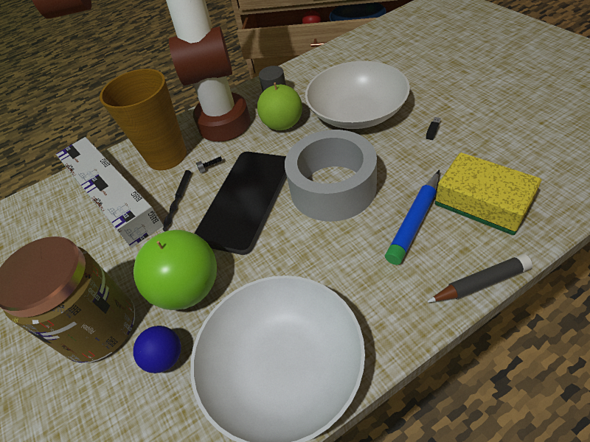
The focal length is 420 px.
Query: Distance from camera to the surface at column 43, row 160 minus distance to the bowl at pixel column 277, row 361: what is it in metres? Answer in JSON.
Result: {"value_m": 1.382}
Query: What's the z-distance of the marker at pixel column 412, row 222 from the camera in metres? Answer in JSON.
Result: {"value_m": 0.451}
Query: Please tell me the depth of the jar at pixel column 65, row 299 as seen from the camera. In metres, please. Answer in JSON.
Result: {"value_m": 0.351}
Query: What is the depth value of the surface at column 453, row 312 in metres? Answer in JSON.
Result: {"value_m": 0.400}
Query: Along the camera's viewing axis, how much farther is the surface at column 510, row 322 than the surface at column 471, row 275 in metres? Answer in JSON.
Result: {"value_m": 0.661}
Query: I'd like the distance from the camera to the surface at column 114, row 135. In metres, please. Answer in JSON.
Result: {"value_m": 1.817}
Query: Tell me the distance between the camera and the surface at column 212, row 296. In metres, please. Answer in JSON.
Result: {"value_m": 0.450}
